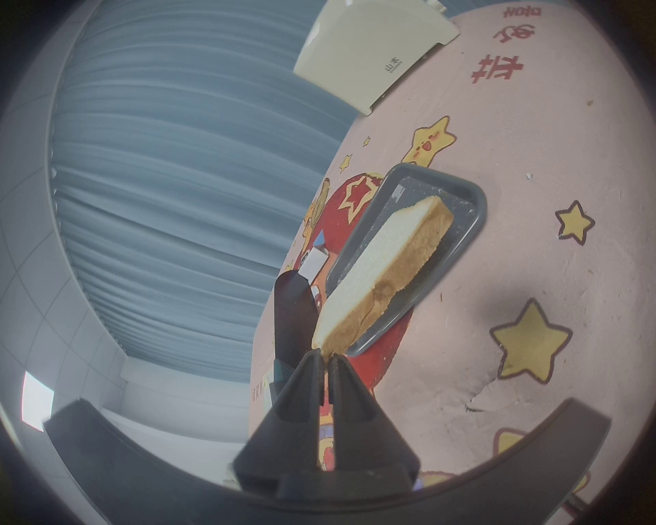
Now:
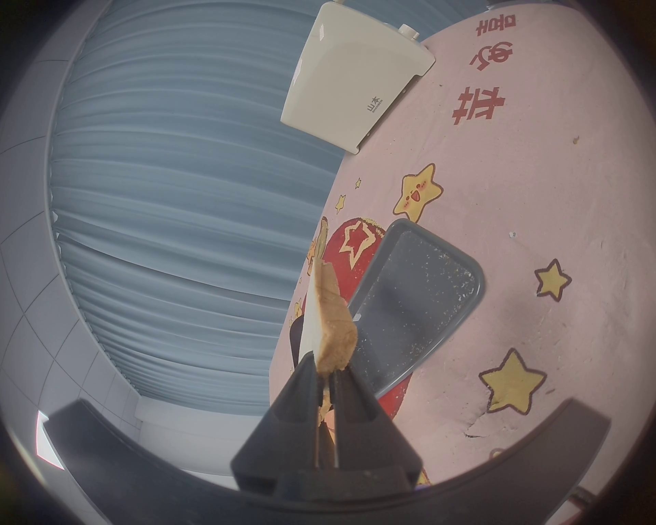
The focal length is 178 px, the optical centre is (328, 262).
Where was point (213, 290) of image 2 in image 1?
[205, 251]
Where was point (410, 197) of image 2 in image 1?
[421, 147]
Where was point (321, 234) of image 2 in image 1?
[321, 195]
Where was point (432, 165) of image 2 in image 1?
[446, 117]
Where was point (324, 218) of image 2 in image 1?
[326, 180]
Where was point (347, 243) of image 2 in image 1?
[348, 199]
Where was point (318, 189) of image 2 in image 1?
[324, 158]
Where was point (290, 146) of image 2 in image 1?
[301, 110]
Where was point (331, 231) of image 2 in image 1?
[333, 190]
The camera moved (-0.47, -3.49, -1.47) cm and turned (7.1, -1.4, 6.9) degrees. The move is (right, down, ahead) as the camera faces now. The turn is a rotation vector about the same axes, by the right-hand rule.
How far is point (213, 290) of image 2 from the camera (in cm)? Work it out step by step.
Match in image 1: (205, 251)
Lens distortion: too large to triangulate
Depth ≈ 99.6 cm
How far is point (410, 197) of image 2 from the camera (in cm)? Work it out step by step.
Match in image 1: (421, 147)
Lens distortion: too large to triangulate
Depth ≈ 16.2 cm
